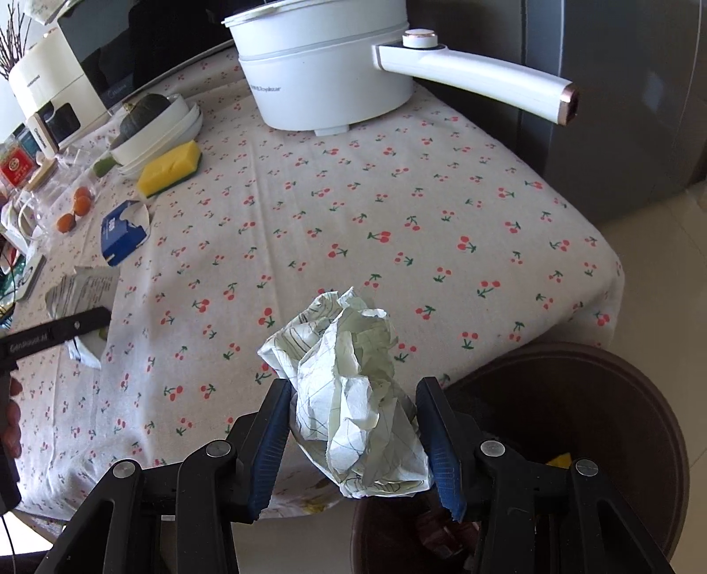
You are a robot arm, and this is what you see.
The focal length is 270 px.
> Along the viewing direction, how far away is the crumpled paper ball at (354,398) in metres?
0.088
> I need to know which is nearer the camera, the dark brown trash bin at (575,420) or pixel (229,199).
dark brown trash bin at (575,420)
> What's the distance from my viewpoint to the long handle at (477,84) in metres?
0.218
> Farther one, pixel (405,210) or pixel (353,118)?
pixel (353,118)
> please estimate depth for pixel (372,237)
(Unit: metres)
0.245
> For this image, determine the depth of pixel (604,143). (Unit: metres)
0.332
